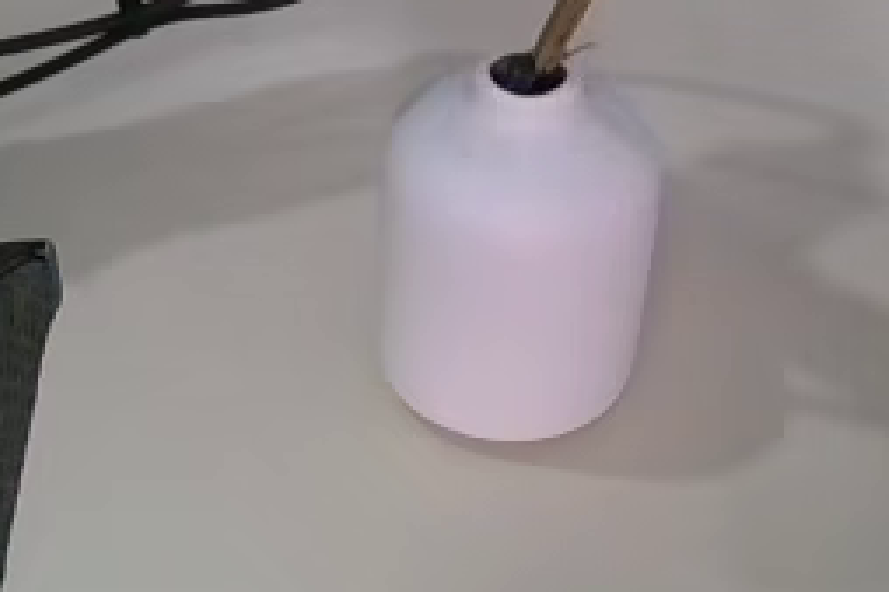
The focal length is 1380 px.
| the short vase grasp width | 7.0 centimetres. |
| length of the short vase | 10.6 centimetres. |
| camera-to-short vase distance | 34.6 centimetres. |
